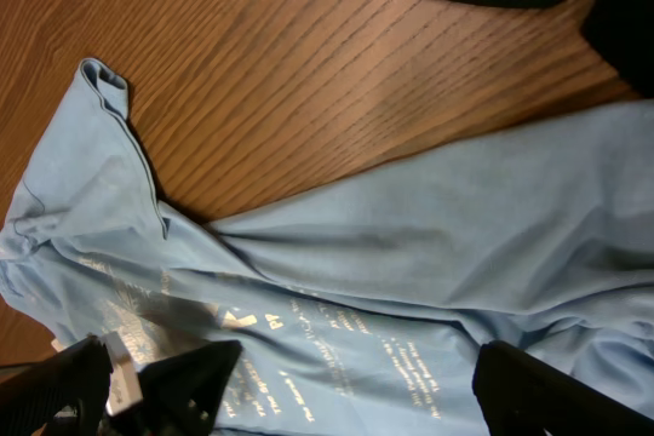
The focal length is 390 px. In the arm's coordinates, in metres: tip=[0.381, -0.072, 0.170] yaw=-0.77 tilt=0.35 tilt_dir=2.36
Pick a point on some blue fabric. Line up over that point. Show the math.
Blue fabric: at (504, 237)
Spot straight below the gripper: (389, 163)
Error right in the image: about 0.074 m
Error up in the image: about -0.039 m
Image right, in the arm's axes = (cos(yaw), sin(yaw)) = (cos(-0.77), sin(-0.77)) = (0.718, -0.696)
Image up, in the arm's axes = (-sin(yaw), cos(yaw)) = (0.696, 0.718)
Move = error right * image right + error up * image up = 0.074 * (0.718, -0.696) + (-0.039) * (0.696, 0.718) = (0.026, -0.080) m
New position = tip + move = (0.381, -0.072) + (0.026, -0.080) = (0.407, -0.152) m
Length of the move = sqrt(0.026^2 + (-0.080)^2) = 0.084 m
Lined up already (within 0.02 m)? 0.084 >= 0.02, so no
